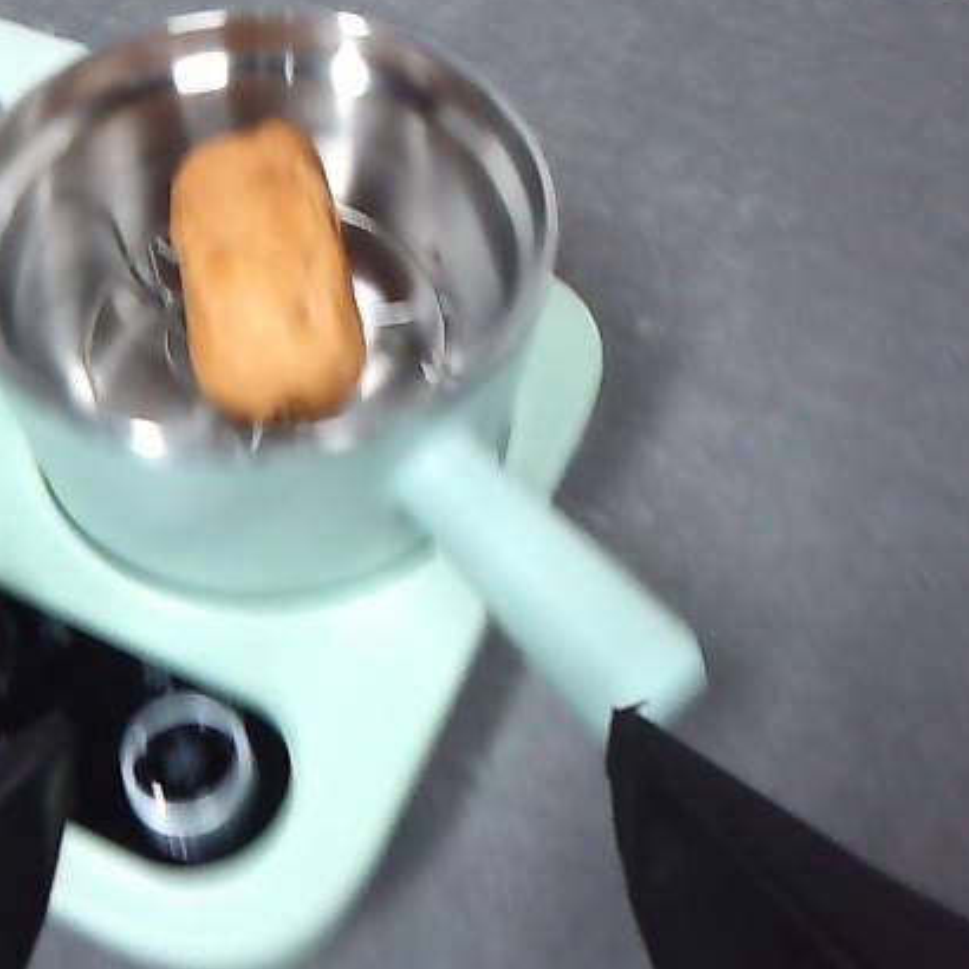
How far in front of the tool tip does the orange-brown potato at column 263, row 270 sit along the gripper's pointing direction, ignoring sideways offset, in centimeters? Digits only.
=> 16.8
